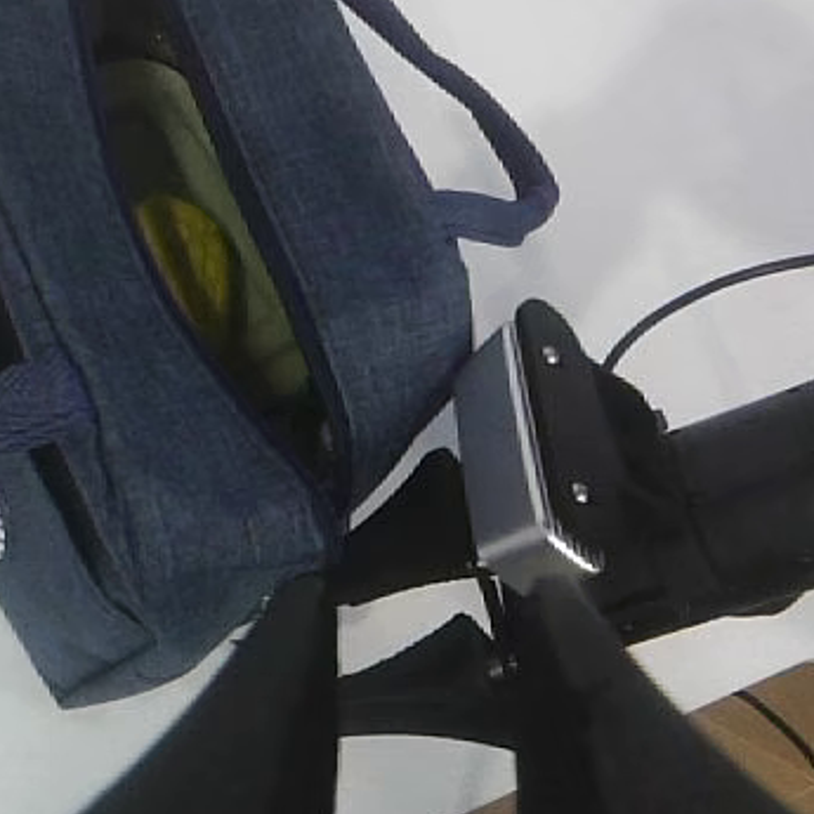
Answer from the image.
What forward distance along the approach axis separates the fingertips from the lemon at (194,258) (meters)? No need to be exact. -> About 0.25 meters, forward only.
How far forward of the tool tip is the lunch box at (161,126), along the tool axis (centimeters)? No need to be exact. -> Estimated 29 centimeters.
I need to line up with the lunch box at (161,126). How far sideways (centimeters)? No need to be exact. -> Estimate: 9 centimeters left.
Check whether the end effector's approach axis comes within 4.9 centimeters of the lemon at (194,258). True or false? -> False.
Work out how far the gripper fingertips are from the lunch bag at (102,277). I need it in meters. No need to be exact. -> 0.17 meters in a straight line.
